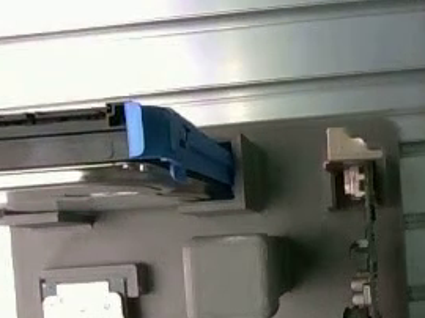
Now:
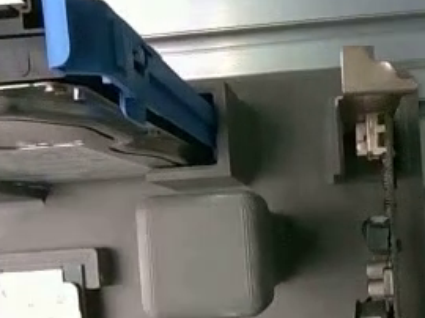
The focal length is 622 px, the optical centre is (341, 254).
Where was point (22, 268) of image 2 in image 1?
[76, 280]
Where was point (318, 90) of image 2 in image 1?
[315, 138]
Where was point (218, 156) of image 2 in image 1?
[235, 192]
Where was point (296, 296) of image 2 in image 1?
[298, 304]
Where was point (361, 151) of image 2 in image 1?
[348, 191]
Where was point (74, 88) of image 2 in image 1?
[141, 164]
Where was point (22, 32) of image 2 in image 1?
[108, 128]
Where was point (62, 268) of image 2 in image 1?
[108, 280]
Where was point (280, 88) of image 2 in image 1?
[285, 133]
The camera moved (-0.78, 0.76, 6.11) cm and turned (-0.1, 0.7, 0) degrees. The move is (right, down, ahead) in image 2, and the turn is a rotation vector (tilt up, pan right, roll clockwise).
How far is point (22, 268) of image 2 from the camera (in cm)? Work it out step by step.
In image 1: (76, 280)
Lens distortion: small
Corrected for the turn = (76, 280) rotated by (0.1, -0.7, 0) degrees = (67, 279)
Disparity in x = 67 - 22 = 45 px
Pixels from centre = 67 - 341 = -274 px
Depth = (focal length * move right - pixels from centre * move ahead) / disparity = (622 * (-0.78) - (-274) * 6.11) / 45 = (-485.16 - (-1674.14)) / 45 = 1188.98 / 45 = 26.4 cm
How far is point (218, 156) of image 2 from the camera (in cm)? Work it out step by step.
In image 1: (235, 192)
Lens distortion: small
Corrected for the turn = (235, 192) rotated by (0.1, -0.7, 0) degrees = (227, 191)
Disparity in y = 191 - 156 = 35 px
Pixels from centre = 191 - 254 = -63 px
Depth = (focal length * move down - pixels from centre * move ahead) / disparity = (622 * 0.76 - (-63) * 6.11) / 35 = (472.72 - (-384.93)) / 35 = 857.65 / 35 = 24.5 cm
